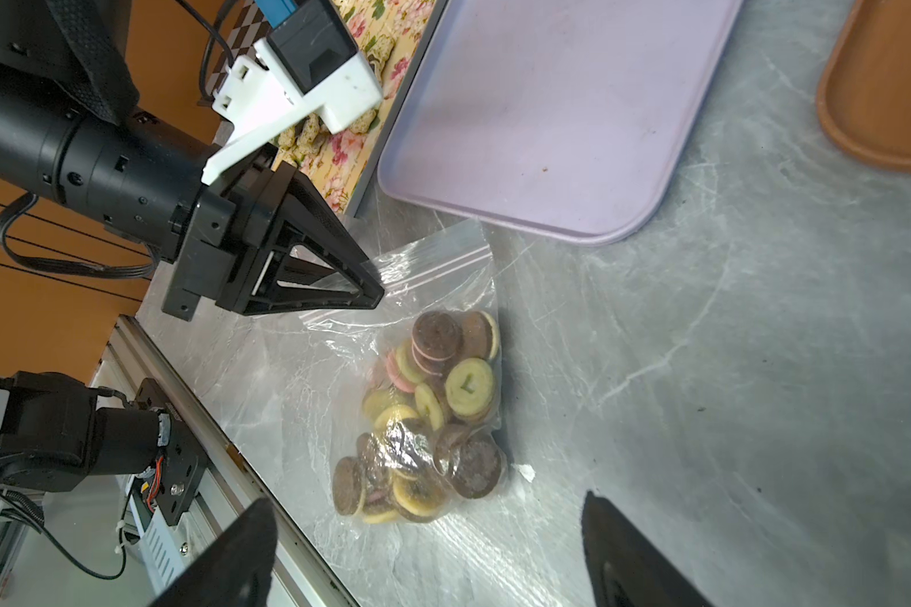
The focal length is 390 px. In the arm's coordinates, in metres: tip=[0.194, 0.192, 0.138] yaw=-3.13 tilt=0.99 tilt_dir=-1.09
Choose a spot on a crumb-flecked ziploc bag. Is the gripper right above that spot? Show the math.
Crumb-flecked ziploc bag: at (416, 456)
Spot straight below the gripper: (577, 491)
Offset right in the image ≈ -0.072 m
Offset up in the image ≈ 0.015 m
Image right, in the arm's axes = (cos(yaw), sin(yaw)) = (cos(-3.13), sin(-3.13)) = (-1.000, -0.012)
Image up, in the arm's axes = (-sin(yaw), cos(yaw)) = (0.012, -1.000)
Move = offset right · image right + offset up · image up = -0.072 · (-1.000, -0.012) + 0.015 · (0.012, -1.000) = (0.072, -0.014) m
Goal = tip + move = (0.194, 0.192) + (0.072, -0.014) = (0.266, 0.178) m
Length of the move = √(0.072² + (-0.014)²) = 0.073 m
Lined up (within 0.02 m)? 0.073 ≥ 0.02, so no
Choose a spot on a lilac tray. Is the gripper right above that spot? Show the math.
Lilac tray: at (543, 127)
Spot straight below the gripper: (577, 491)
Offset right in the image ≈ 0.007 m (as if seen from straight overhead; perspective puts the point's pixel left of the landing spot)
Offset up in the image ≈ 0.207 m
Image right, in the arm's axes = (cos(yaw), sin(yaw)) = (cos(-3.13), sin(-3.13)) = (-1.000, -0.012)
Image up, in the arm's axes = (-sin(yaw), cos(yaw)) = (0.012, -1.000)
Move = offset right · image right + offset up · image up = 0.007 · (-1.000, -0.012) + 0.207 · (0.012, -1.000) = (-0.005, -0.207) m
Goal = tip + move = (0.194, 0.192) + (-0.005, -0.207) = (0.189, -0.015) m
Length of the move = √((-0.005)² + (-0.207)²) = 0.207 m
Lined up (within 0.02 m)? 0.207 ≥ 0.02, so no
